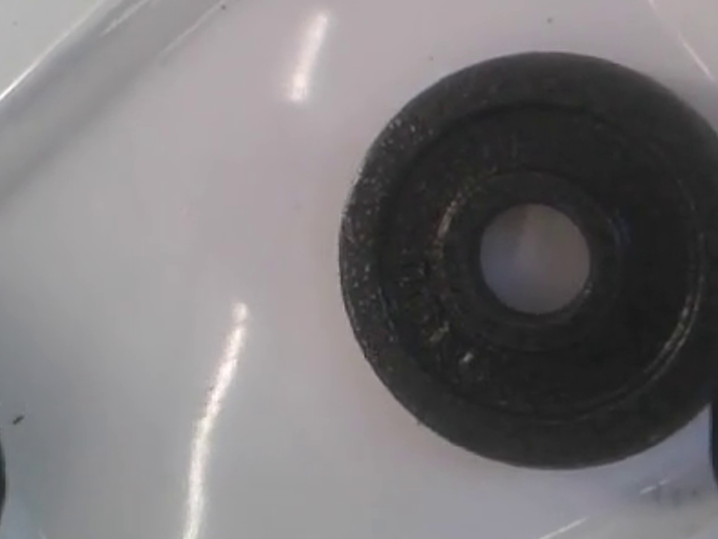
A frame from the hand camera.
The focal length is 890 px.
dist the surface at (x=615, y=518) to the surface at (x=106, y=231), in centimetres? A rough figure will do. 16 centimetres
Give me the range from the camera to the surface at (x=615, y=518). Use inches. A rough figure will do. 8 inches
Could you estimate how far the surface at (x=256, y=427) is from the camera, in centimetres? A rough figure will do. 25 centimetres
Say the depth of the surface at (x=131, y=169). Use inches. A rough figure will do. 10 inches
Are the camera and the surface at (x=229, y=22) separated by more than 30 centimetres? no
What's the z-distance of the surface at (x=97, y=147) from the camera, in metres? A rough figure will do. 0.27 metres
